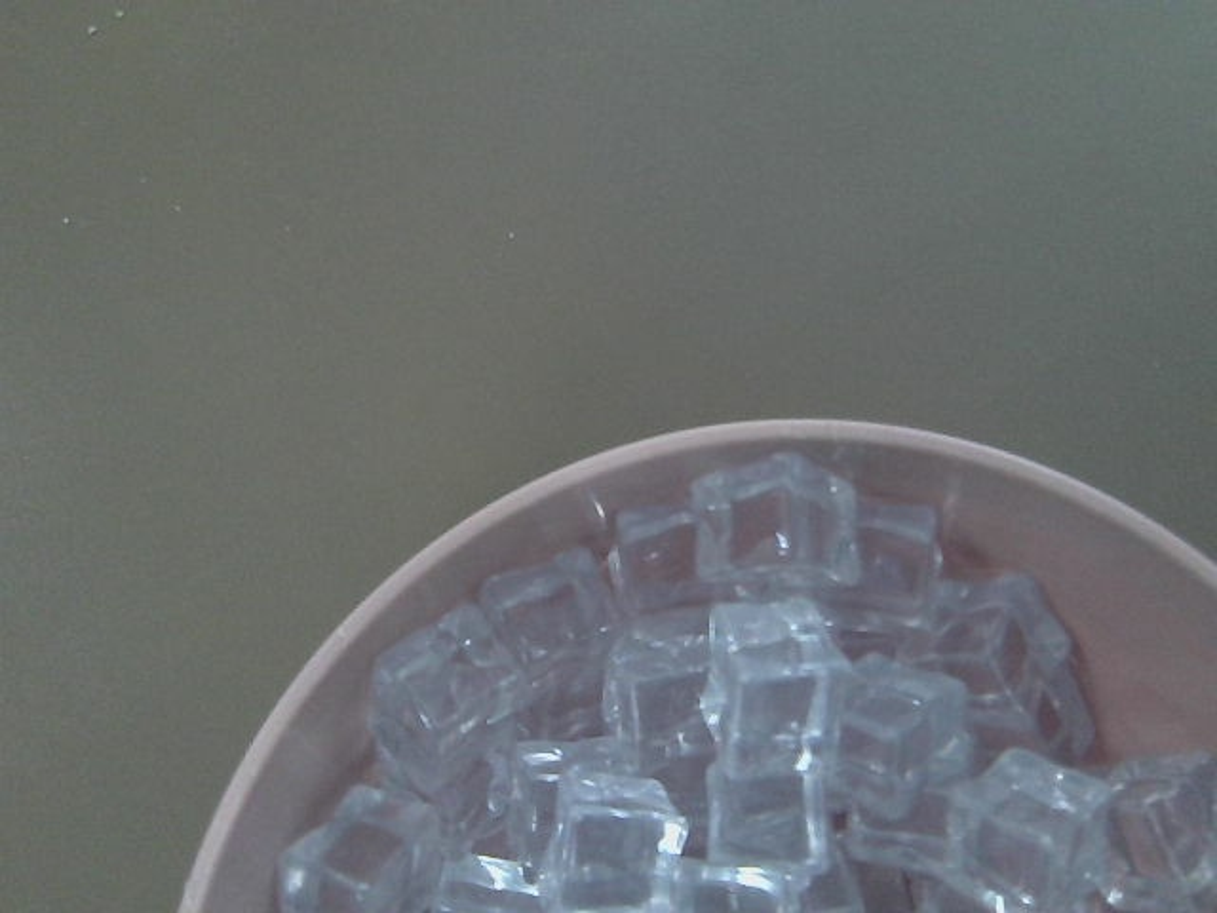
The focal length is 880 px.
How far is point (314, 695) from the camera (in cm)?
14.3
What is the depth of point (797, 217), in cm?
25.4
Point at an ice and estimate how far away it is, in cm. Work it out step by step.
Location: (369, 860)
Edges: (288, 849), (440, 849)
Span in pixels = 440 - 288 = 152 px
Actual span ~ 2.7 cm
Depth = focal length * actual span / span in pixels = 880 * 2.7 / 152 = 15.6 cm
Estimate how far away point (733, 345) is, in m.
0.248
